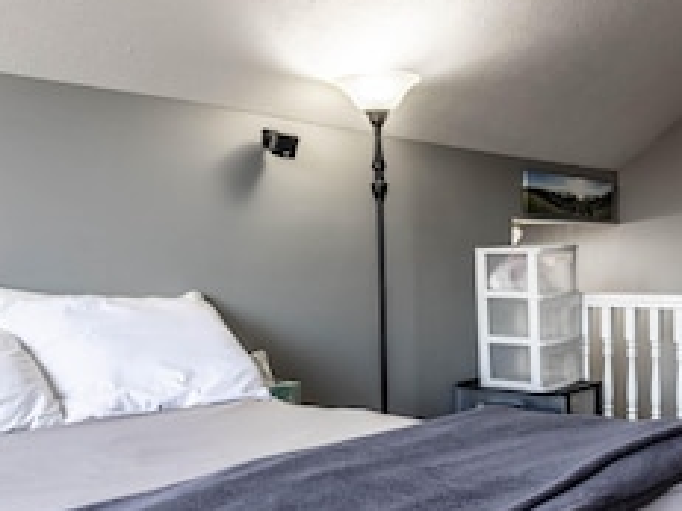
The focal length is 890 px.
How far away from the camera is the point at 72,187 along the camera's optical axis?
286cm

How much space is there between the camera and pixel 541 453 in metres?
1.60

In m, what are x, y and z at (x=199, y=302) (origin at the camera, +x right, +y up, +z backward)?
(-0.41, -0.15, -2.86)

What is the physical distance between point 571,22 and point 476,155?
32.7 inches

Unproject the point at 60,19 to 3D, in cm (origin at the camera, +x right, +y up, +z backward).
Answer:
(-73, 64, -263)

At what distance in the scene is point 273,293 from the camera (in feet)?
10.8

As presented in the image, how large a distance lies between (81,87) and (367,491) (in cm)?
191

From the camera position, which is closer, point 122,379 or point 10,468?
point 10,468

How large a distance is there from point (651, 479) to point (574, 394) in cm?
213

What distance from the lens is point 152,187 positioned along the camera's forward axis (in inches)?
119

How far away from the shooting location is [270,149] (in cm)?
327

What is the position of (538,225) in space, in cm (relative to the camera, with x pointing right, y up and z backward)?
(102, 15, -444)

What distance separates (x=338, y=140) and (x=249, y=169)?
0.44 meters

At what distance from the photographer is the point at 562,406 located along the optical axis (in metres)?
3.43

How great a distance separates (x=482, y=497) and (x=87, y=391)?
1.33 metres

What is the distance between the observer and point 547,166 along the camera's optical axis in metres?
4.36

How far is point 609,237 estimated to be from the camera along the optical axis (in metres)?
4.76

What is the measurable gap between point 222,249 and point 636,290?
98.1 inches

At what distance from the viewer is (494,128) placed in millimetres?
3889
